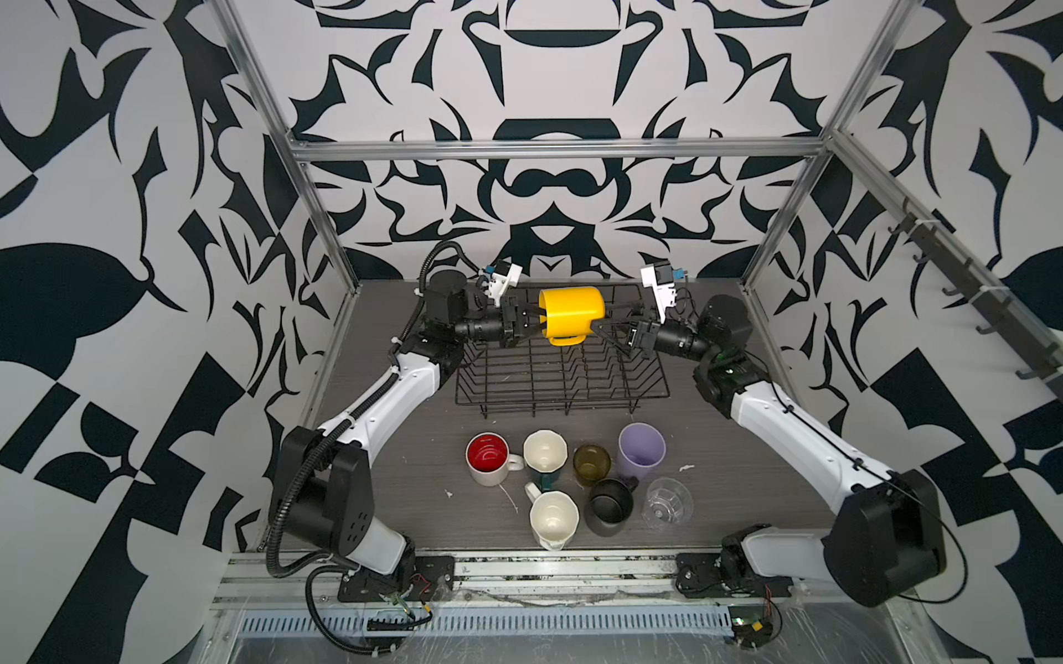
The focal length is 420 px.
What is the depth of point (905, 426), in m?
0.753
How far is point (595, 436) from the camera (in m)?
0.927
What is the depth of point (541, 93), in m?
0.878
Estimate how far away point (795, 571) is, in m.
0.555
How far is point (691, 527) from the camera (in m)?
0.805
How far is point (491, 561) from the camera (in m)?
0.782
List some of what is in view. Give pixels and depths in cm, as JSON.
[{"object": "amber glass cup", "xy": [592, 464], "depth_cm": 87.6}, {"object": "clear glass cup", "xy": [669, 504], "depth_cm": 83.1}, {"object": "black mug", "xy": [607, 510], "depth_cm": 82.9}, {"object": "lilac plastic cup", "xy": [641, 444], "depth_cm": 81.4}, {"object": "cream ceramic mug", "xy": [554, 515], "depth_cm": 81.1}, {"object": "cream faceted cup teal base", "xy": [546, 454], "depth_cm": 87.8}]
